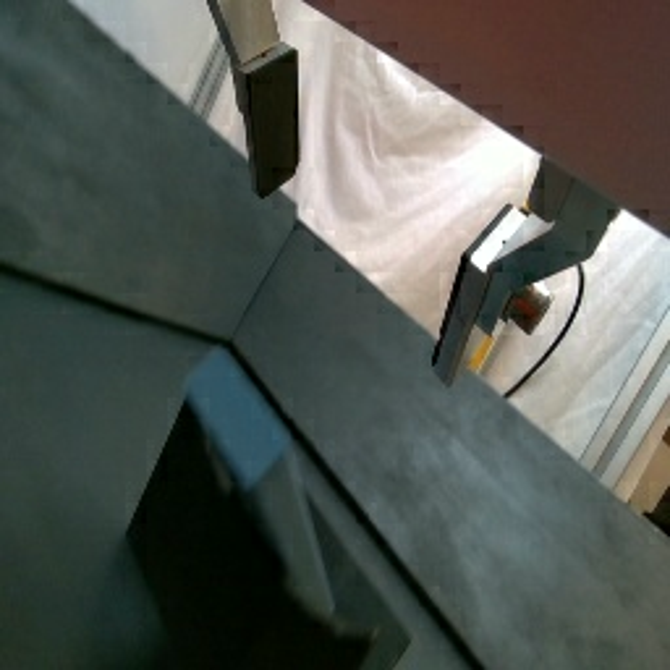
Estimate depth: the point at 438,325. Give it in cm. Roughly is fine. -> 61 centimetres.
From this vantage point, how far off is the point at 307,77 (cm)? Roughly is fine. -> 82 centimetres.
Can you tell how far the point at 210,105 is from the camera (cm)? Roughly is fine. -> 95 centimetres.
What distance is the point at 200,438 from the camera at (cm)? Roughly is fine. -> 19 centimetres.
